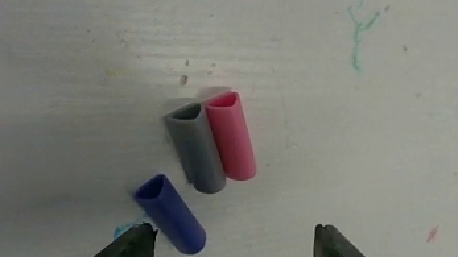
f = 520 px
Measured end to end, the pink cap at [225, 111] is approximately 3 cm.
